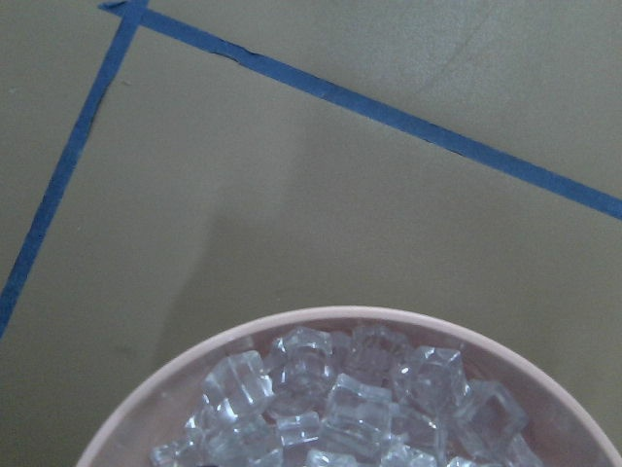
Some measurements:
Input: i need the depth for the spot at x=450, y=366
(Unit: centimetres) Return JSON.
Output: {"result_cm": 18.2}
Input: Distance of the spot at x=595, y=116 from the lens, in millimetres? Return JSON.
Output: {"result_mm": 241}
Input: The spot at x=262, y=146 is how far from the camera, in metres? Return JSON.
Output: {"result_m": 0.244}
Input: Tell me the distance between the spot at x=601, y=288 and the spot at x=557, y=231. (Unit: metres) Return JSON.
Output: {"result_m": 0.038}
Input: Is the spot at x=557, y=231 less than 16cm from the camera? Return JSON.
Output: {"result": false}
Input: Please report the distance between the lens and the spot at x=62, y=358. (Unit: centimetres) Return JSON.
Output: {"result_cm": 24.3}
